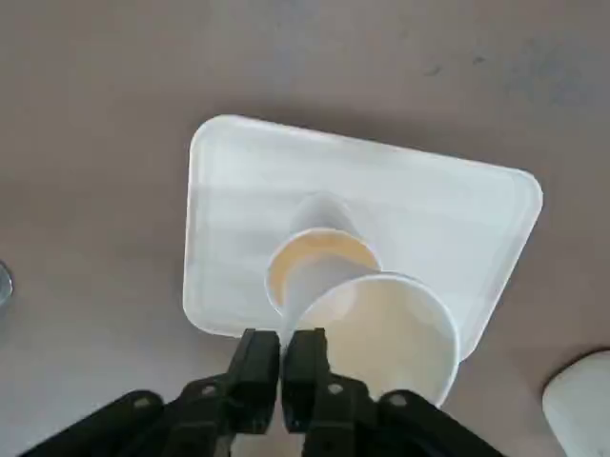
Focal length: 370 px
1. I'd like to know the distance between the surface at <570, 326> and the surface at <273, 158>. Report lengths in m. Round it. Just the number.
0.35
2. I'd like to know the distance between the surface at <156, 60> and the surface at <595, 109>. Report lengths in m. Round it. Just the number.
0.35
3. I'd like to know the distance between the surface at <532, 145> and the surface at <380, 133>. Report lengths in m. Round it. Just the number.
0.13
